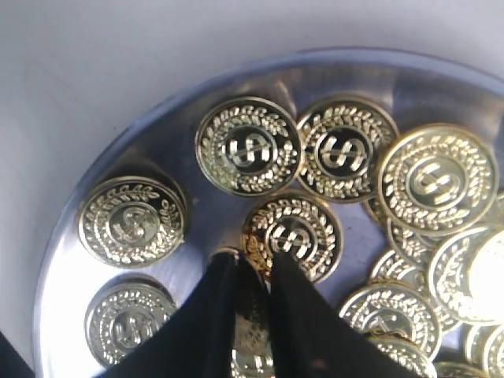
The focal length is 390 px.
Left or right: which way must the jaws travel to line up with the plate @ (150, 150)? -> That's left.
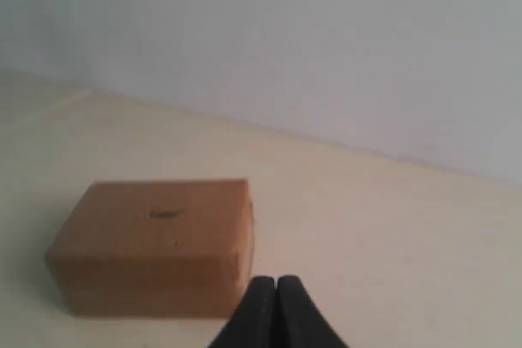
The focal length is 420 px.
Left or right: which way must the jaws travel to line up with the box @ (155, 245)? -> That's left.
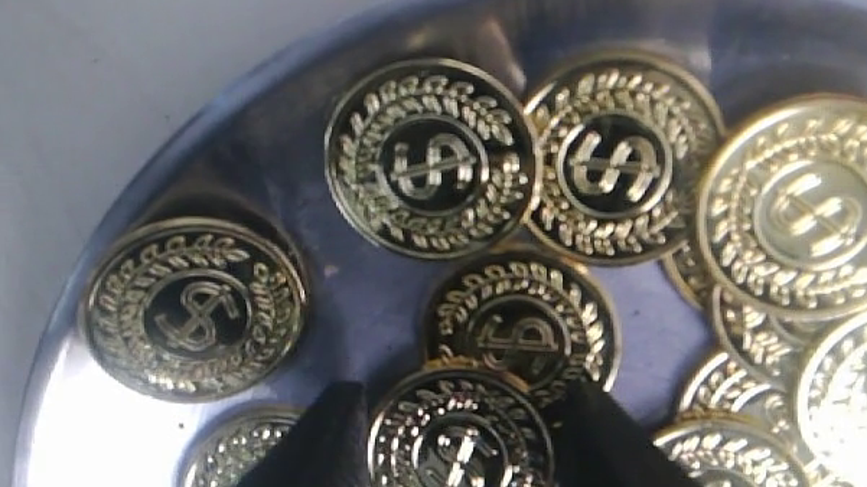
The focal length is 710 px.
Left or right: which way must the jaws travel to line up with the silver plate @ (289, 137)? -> That's left.
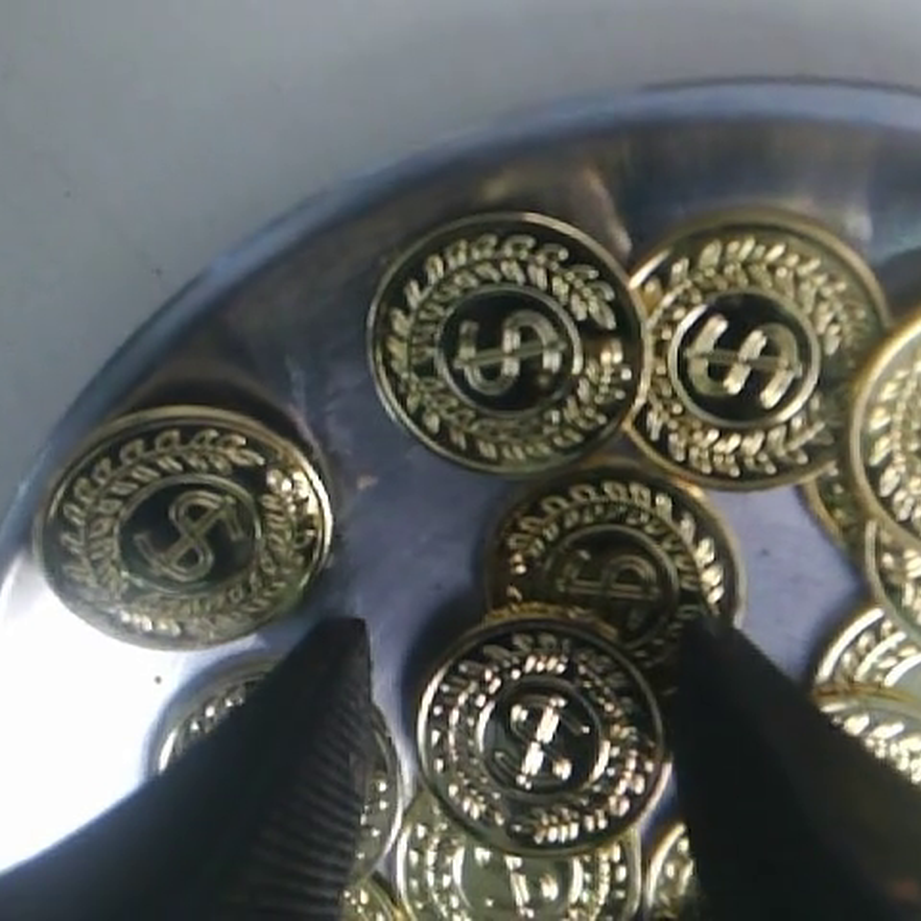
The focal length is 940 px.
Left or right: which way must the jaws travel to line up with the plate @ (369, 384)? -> That's left.
